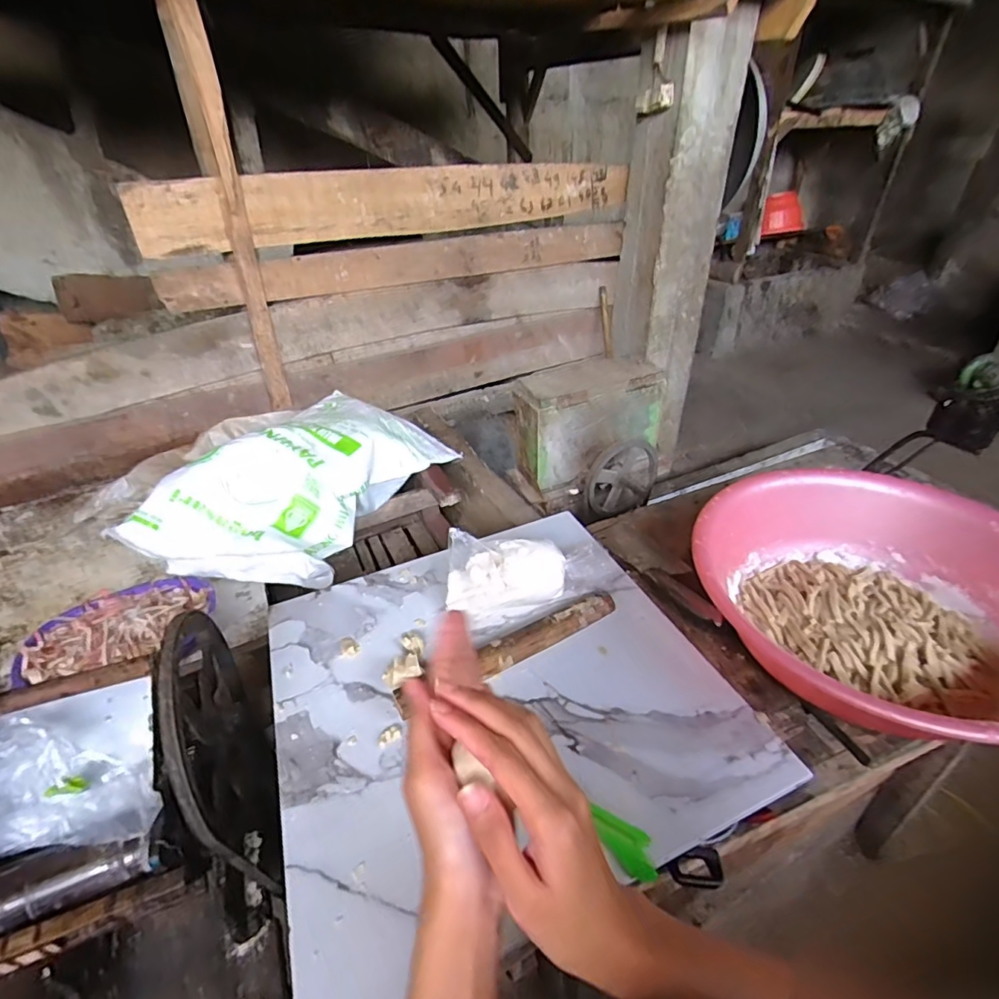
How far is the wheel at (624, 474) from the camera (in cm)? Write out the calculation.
Edge pixels: (620, 441), (619, 514)
Physical size ≈ 17.0 cm
Apparent size = √((620 - 619)² + (514 - 441)²) = 73 px
Focal length ≈ 520 px
Distance from the camera = focal length · physical size / apparent size = 520 · 17.0 / 73 = 121.1 cm
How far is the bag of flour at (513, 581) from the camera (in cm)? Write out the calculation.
Edge pixels: (446, 580), (565, 580)
Physical size ≈ 16.0 cm
Apparent size = 565 - 446 = 119 px
Distance from the camera = focal length · physical size / apparent size = 520 · 16.0 / 119 = 69.9 cm
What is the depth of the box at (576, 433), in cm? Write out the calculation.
Edge pixels: (516, 426), (660, 426)
Physical size ≈ 35.1 cm
Apparent size = 660 - 516 = 144 px
Distance from the camera = focal length · physical size / apparent size = 520 · 35.1 / 144 = 126.8 cm
